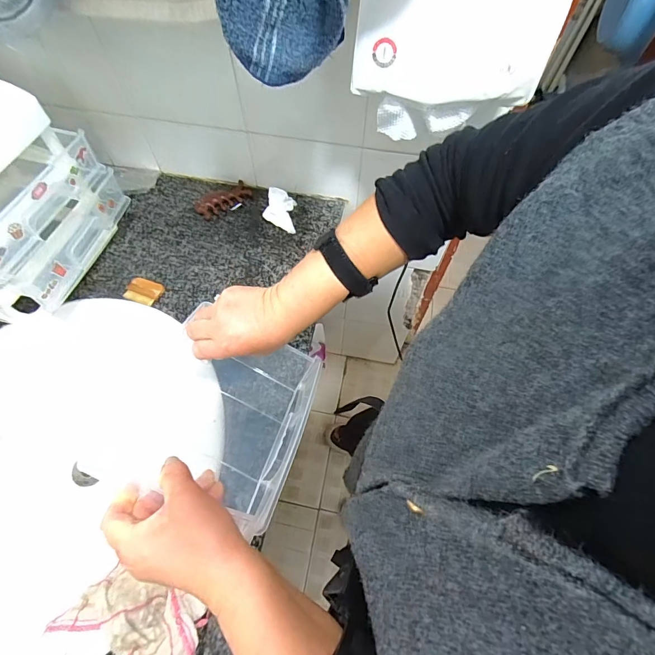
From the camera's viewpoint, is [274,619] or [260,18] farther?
[260,18]

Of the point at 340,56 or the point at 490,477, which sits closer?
the point at 490,477

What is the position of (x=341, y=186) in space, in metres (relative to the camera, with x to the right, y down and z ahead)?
(0.027, -0.267, 0.718)

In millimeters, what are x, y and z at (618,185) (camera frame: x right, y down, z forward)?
(138, -67, 180)

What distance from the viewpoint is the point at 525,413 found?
0.177 metres

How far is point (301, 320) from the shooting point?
39.0 centimetres

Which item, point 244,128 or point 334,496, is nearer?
point 244,128

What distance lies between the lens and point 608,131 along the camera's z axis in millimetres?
188

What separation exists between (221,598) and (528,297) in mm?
270

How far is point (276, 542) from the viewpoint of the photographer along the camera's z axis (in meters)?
1.144

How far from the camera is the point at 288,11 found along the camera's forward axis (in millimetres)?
340

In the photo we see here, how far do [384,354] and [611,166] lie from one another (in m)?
1.176

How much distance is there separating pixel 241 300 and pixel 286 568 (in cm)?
102.7

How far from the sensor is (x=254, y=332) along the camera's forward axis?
0.393 metres

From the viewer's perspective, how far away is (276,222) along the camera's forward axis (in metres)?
0.698

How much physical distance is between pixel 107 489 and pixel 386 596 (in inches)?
18.78

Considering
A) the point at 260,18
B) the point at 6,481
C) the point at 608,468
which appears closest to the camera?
the point at 608,468

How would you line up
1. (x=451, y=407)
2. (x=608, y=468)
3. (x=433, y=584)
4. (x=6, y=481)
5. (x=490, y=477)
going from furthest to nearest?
(x=6, y=481) → (x=451, y=407) → (x=433, y=584) → (x=490, y=477) → (x=608, y=468)

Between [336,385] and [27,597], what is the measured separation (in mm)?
1012

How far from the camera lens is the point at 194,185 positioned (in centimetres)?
76.1

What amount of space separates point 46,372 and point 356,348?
91.7cm

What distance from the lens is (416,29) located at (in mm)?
401

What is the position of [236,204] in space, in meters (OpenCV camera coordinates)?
(-0.175, -0.236, 0.727)
